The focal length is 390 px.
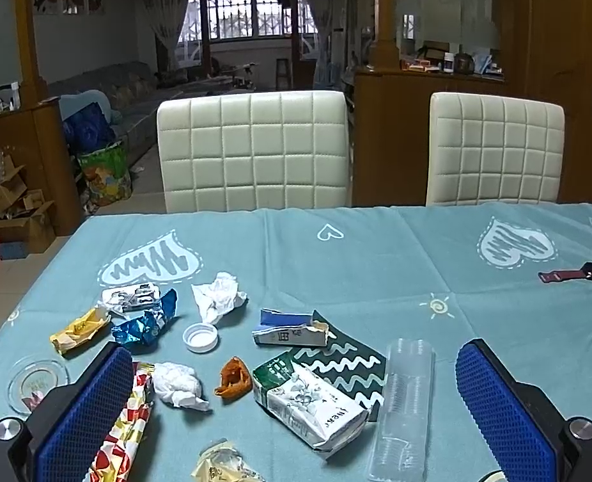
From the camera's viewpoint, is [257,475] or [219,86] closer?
[257,475]

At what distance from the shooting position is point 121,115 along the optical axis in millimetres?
3272

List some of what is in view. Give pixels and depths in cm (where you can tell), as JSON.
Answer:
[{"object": "yellow wrapper", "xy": [80, 331], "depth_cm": 43.0}, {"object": "green-white carton", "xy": [313, 404], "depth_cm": 32.7}, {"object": "blue foil wrapper", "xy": [147, 323], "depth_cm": 42.9}, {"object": "white cap", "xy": [201, 337], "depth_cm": 44.6}, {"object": "long red-gold wrapper", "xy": [109, 463], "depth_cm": 27.8}, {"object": "clear plastic tray", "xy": [401, 415]}]

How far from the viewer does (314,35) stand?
5.141 m

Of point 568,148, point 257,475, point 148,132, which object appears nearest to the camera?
point 257,475

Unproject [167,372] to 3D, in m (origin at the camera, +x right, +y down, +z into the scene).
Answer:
(-0.131, 0.134, 0.374)

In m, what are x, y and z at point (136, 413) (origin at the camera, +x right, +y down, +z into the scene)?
(-0.149, 0.162, 0.322)

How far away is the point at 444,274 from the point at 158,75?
5782 millimetres

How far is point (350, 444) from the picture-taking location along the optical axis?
0.323m

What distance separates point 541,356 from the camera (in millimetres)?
391

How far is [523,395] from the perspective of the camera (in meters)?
0.083

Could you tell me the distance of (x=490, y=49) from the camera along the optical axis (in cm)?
197.4

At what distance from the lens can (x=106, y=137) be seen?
262.2 centimetres

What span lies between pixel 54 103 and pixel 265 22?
4.079 m

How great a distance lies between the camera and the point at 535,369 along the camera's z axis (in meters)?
0.376

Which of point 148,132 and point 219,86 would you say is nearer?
point 148,132

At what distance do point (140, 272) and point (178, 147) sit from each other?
32.0cm

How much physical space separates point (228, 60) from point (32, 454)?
580.3cm
